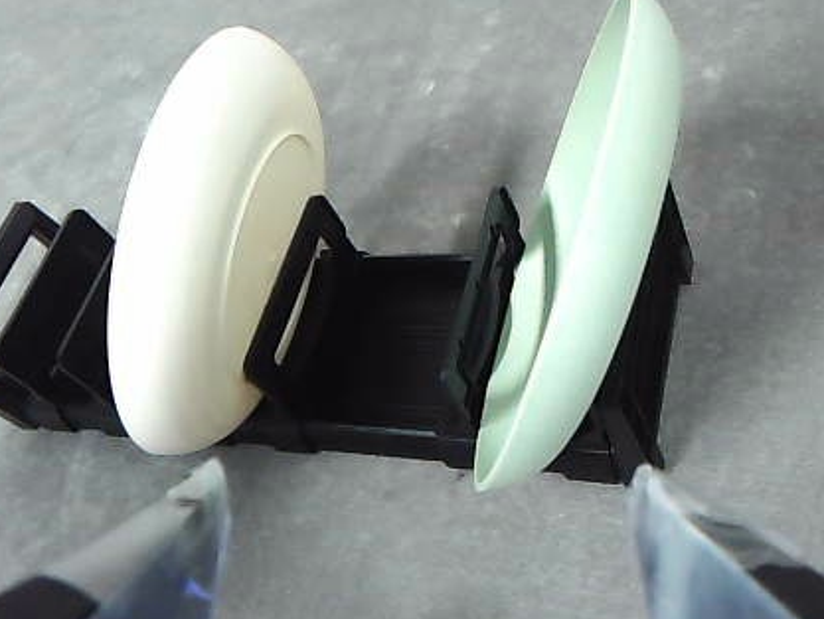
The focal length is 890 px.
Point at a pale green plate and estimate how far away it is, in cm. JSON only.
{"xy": [589, 236], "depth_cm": 26.0}
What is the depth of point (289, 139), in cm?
38.9
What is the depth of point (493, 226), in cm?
40.0
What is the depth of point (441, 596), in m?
0.39
